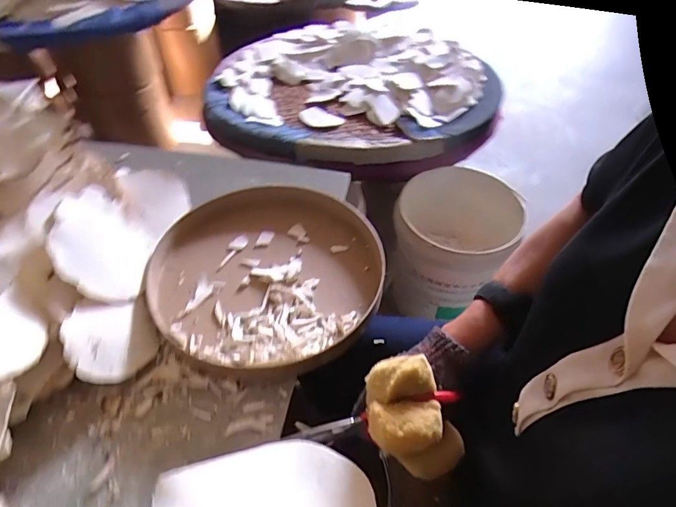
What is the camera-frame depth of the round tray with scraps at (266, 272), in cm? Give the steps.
Opposite edges: (145, 282), (383, 282)
Physical span across the line of sight ≈ 32.1 cm
Span in pixels = 383 - 145 = 238 px
Focal length ≈ 420 px
Depth = focal length * physical span / span in pixels = 420 * 32.1 / 238 = 56.6 cm
